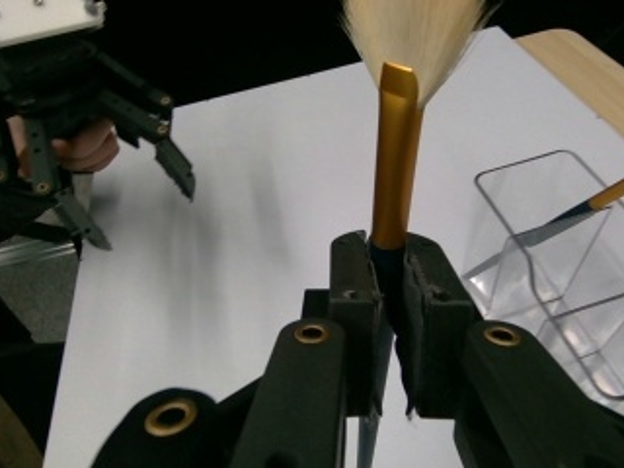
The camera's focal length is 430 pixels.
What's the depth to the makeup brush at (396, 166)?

83 millimetres

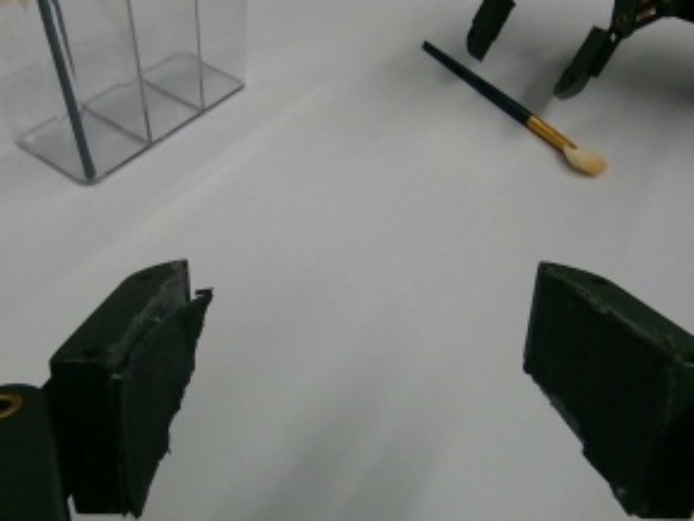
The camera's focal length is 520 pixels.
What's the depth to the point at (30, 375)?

186 millimetres

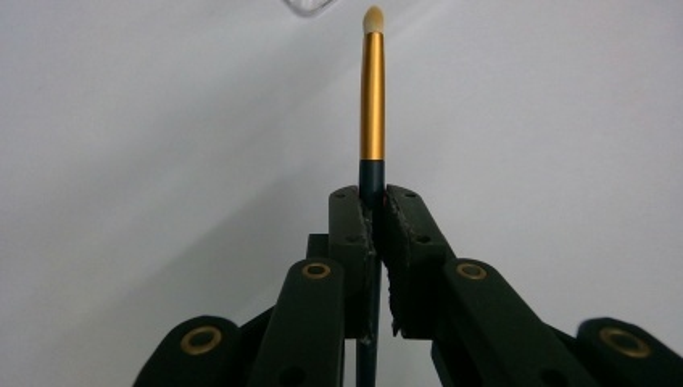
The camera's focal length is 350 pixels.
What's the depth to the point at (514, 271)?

165 millimetres

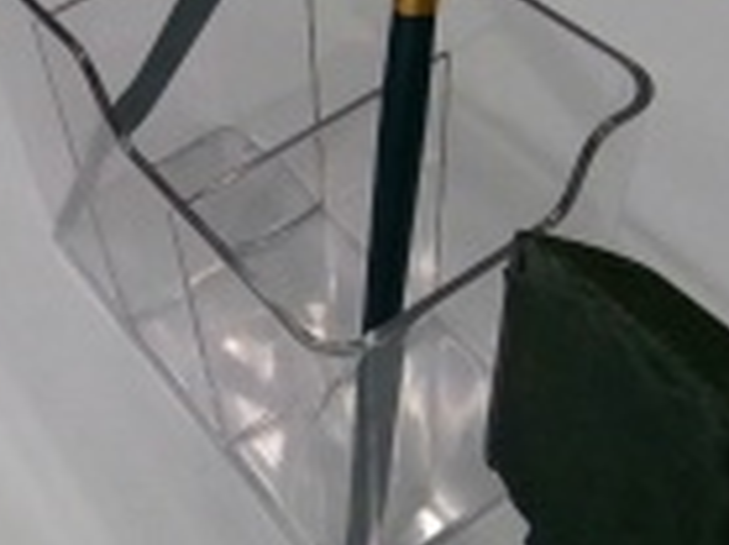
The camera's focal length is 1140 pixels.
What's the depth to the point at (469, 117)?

211 millimetres

